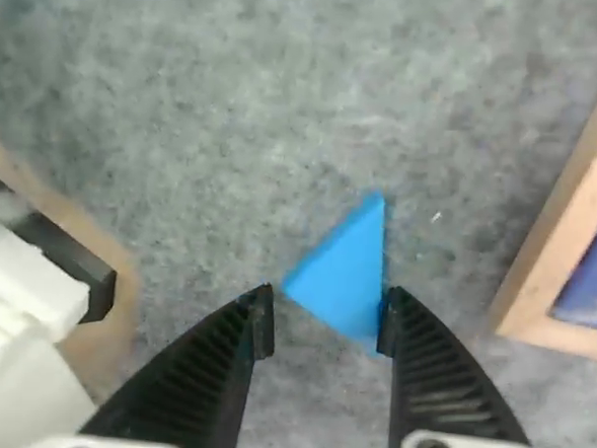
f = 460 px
viewer distance to the spot at pixel (548,421):
15.5cm
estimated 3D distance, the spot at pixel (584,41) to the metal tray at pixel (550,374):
Metal tray not found
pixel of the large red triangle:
Not in frame
estimated depth of the spot at pixel (235,34):
9.8cm
range to the blue triangle:
11.9cm
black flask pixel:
No black flask in this image
